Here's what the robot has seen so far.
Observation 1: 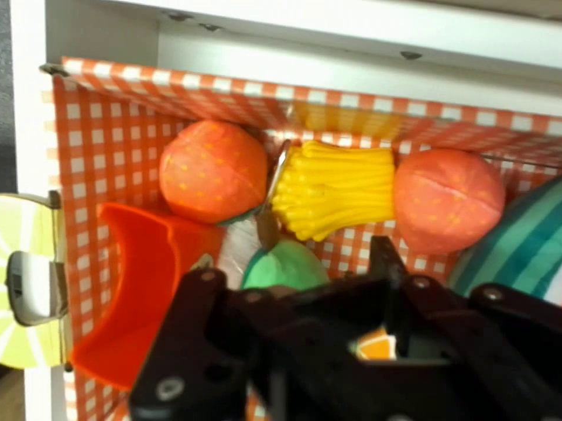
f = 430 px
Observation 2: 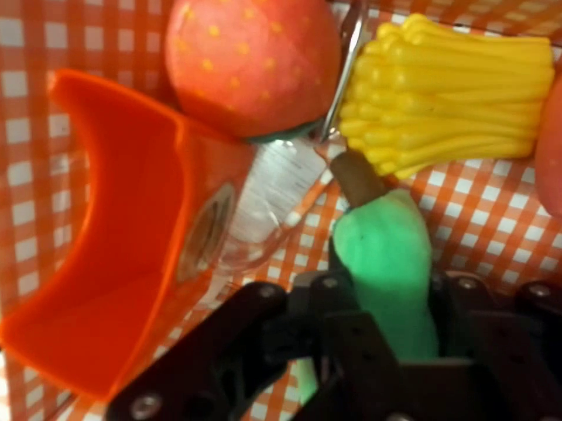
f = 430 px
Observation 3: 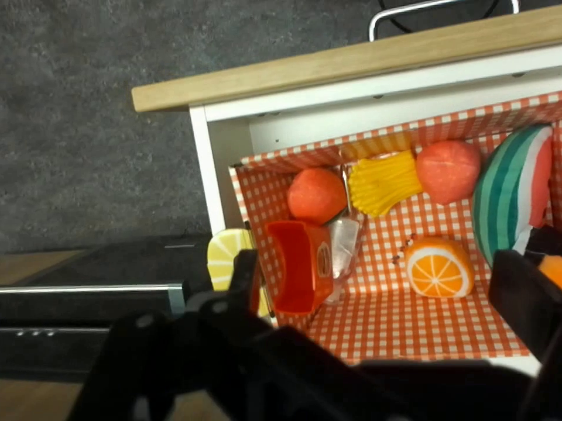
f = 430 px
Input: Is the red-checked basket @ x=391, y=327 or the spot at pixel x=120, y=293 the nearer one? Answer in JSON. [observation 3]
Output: {"estimate": "red-checked basket @ x=391, y=327"}
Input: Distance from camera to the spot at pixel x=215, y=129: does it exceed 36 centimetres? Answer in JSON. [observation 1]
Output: {"estimate": false}
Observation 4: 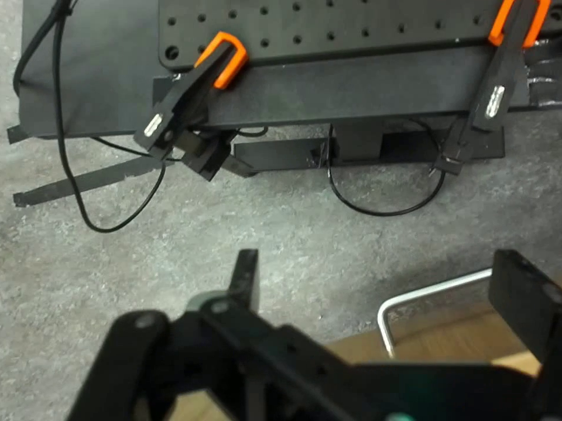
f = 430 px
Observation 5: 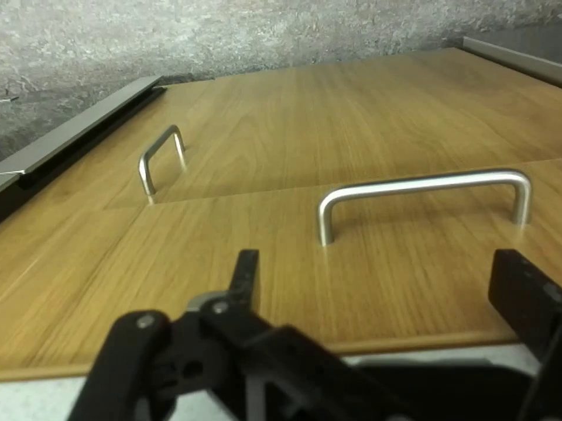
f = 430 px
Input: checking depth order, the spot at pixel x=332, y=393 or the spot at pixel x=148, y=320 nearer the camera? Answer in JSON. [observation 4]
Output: {"estimate": "spot at pixel x=332, y=393"}
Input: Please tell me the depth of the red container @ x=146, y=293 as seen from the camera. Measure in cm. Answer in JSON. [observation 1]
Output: {"estimate_cm": 21.7}
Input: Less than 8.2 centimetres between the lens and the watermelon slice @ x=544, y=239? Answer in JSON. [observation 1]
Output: {"estimate": false}
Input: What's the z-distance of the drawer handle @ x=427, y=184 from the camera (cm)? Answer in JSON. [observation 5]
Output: {"estimate_cm": 21.1}
